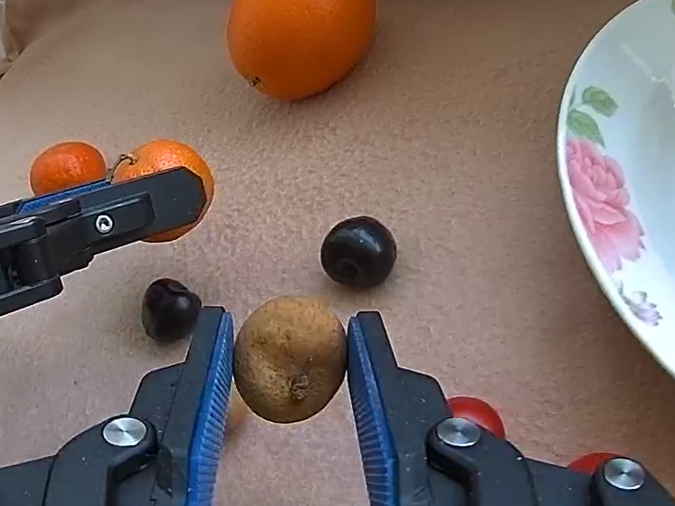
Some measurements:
Applying a synthetic depth-of-field filter focused right near the lens, which would lose more detail, the dark round fruit at x=357, y=253 or the small brown fruit at x=291, y=338?
=> The dark round fruit
If depth keying removed only the more distant of the small brown fruit at x=291, y=338 and the dark round fruit at x=357, y=253, would the dark round fruit at x=357, y=253 stay in the picture?
=> No
